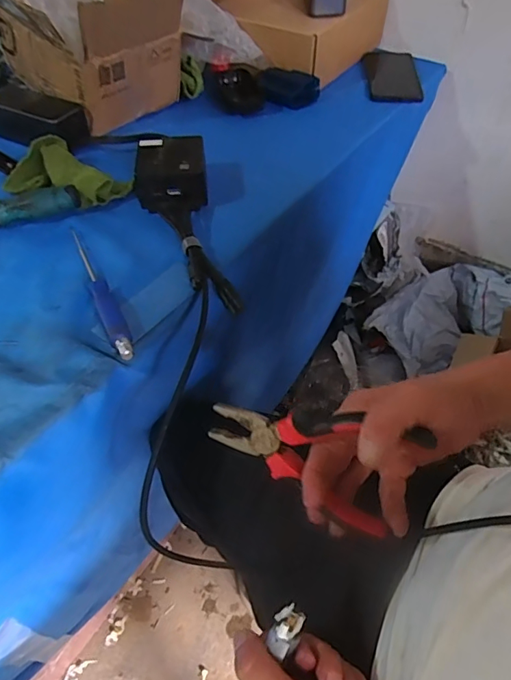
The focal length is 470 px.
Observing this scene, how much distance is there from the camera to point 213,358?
23.19 inches

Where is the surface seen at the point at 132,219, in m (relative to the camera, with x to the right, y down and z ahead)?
(-0.134, -0.132, 0.509)

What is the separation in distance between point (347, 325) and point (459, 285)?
0.815 ft

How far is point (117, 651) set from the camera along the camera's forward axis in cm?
79.0

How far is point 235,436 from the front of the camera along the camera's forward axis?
0.36 m

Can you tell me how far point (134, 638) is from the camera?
80.3 centimetres

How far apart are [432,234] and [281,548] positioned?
72.4 cm

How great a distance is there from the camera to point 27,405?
35.5 centimetres

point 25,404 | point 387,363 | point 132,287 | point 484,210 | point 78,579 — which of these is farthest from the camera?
point 387,363

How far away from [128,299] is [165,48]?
373 millimetres

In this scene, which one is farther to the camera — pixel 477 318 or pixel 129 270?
pixel 477 318

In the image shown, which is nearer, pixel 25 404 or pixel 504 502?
pixel 504 502

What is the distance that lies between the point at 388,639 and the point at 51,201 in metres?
0.50

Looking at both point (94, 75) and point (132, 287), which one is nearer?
point (132, 287)

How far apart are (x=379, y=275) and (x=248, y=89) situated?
1.543 ft

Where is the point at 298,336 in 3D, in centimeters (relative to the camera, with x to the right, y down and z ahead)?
(7.2, -0.6, 79.0)

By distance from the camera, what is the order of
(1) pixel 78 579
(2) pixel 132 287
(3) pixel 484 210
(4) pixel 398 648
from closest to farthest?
(4) pixel 398 648 < (2) pixel 132 287 < (1) pixel 78 579 < (3) pixel 484 210

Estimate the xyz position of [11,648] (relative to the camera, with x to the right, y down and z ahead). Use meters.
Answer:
(-0.262, 0.332, 0.503)

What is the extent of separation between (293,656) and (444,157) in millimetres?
847

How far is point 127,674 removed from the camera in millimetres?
771

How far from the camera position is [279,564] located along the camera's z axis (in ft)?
1.81

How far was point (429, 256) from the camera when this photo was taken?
3.391 feet

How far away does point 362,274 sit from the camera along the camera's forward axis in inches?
38.90
